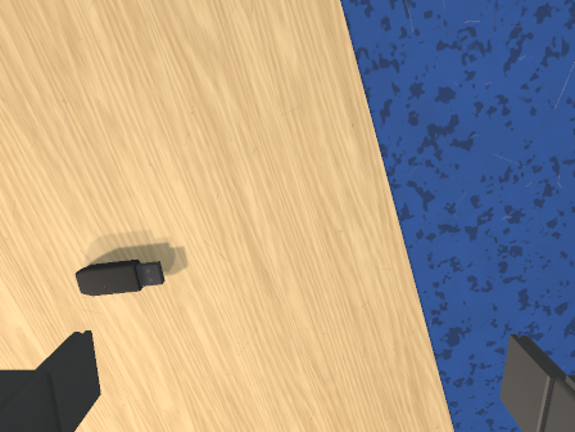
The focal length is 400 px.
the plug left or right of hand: Left
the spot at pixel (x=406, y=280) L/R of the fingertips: Right
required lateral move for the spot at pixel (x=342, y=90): Right
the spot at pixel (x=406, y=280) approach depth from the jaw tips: 113 mm
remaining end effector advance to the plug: 104 mm
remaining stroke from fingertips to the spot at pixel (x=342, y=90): 111 mm
